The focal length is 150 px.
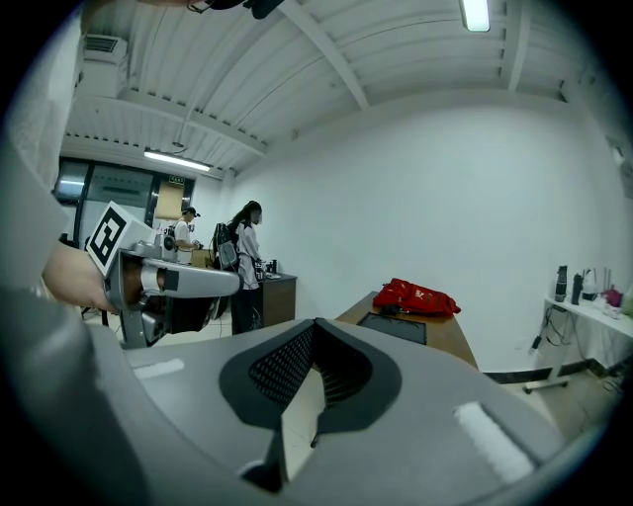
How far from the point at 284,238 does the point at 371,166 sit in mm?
1305

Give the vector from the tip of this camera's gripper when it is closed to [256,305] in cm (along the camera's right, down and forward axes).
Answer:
(-58.5, 49.0, 124.4)

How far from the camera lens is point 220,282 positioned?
138mm

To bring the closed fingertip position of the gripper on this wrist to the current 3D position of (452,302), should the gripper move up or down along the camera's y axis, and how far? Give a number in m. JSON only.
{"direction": "down", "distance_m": 0.272}

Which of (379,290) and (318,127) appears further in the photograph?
(318,127)

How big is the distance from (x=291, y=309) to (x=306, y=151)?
2.015 metres

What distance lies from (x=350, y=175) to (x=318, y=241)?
0.749m

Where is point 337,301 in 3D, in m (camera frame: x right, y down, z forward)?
(0.201, 0.511, 1.424)

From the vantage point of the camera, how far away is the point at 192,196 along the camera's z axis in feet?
9.200

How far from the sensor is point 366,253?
4.163 feet

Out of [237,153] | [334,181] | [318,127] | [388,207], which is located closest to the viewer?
[388,207]

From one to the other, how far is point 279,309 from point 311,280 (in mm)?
490

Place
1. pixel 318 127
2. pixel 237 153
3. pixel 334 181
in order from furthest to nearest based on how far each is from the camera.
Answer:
pixel 237 153, pixel 318 127, pixel 334 181

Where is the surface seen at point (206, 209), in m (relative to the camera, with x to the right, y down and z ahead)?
(-2.684, -0.999, 3.061)

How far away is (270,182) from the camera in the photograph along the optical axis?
216.0cm

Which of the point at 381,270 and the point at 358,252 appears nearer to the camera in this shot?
the point at 381,270

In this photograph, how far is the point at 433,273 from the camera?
94.2 centimetres

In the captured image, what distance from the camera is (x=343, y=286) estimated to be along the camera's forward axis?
1.392 metres

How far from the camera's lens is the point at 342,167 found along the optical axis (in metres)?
1.419

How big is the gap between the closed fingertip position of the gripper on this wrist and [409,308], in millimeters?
860

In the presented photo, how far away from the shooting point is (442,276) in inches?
35.45

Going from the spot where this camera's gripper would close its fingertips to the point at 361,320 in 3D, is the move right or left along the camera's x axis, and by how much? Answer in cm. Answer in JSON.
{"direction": "right", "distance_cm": 17.3}

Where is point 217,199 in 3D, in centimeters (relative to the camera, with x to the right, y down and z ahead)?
(-251.3, -128.4, 323.4)

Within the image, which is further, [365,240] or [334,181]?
[334,181]

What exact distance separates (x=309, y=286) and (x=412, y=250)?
1105 millimetres

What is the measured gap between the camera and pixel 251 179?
2553mm

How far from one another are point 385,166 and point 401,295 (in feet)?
3.549
